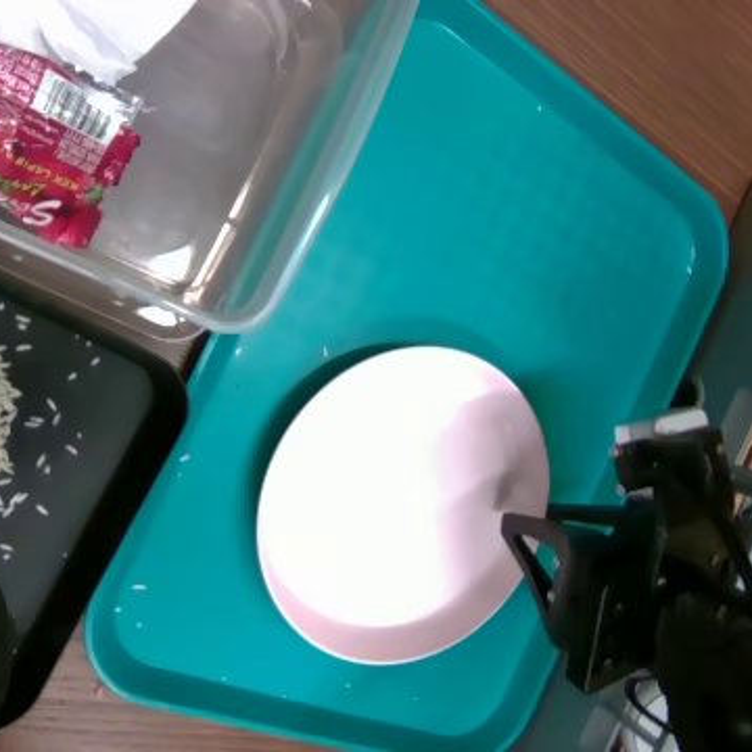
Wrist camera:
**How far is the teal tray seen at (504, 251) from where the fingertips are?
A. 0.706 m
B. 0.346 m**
B

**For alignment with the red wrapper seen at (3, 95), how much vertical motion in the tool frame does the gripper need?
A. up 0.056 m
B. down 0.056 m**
A

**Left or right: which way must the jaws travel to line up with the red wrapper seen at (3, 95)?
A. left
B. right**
A

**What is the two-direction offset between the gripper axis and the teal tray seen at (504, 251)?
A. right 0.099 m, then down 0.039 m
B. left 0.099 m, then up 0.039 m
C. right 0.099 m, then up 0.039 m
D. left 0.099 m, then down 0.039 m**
A

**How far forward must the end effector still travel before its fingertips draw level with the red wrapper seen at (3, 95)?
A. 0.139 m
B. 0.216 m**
B

